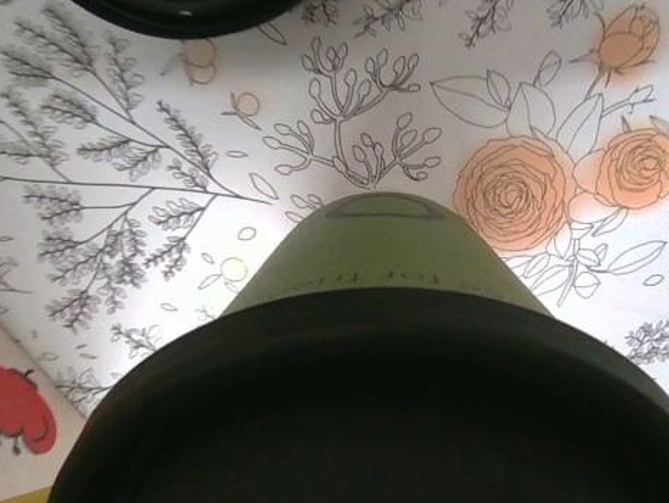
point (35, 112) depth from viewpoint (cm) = 18.5
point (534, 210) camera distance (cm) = 18.3
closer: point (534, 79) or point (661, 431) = point (661, 431)
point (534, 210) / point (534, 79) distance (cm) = 4.1
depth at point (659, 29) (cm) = 16.5
